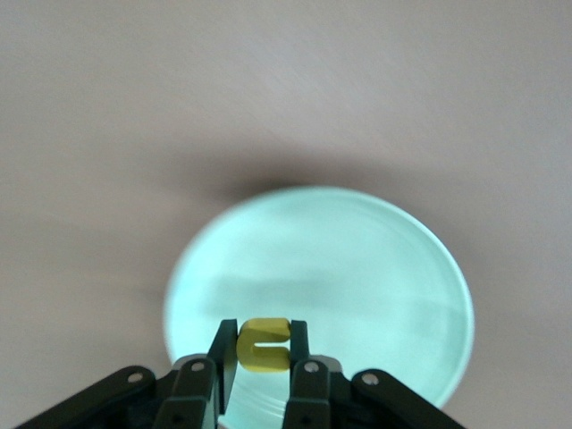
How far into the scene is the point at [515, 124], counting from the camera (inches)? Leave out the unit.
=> 8.3
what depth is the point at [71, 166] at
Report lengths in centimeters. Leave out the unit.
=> 23.1
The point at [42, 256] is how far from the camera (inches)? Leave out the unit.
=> 9.8
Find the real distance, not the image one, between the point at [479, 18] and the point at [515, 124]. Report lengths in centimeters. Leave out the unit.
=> 6.6
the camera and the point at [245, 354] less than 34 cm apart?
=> Yes.
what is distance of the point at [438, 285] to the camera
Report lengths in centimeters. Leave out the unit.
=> 22.8
